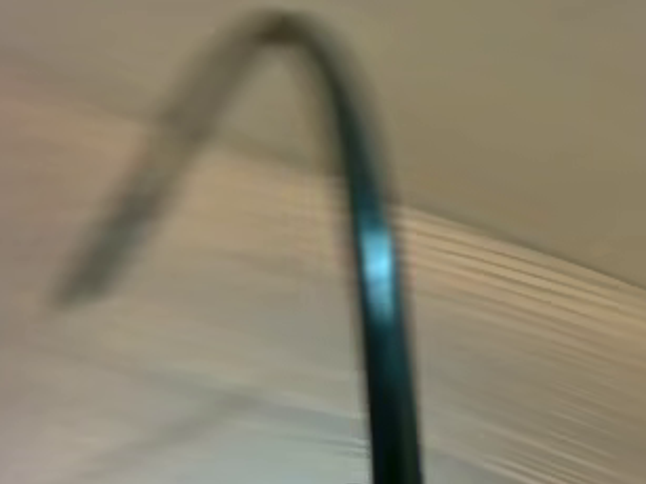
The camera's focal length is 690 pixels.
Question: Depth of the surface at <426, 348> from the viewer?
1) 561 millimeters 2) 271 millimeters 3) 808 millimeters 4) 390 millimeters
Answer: 4)

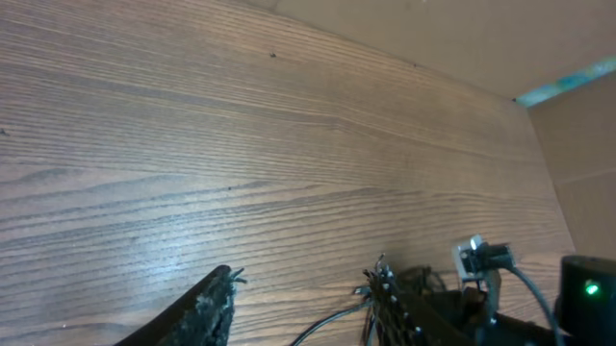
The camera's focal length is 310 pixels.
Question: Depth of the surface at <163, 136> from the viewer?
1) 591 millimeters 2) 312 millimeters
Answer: 2)

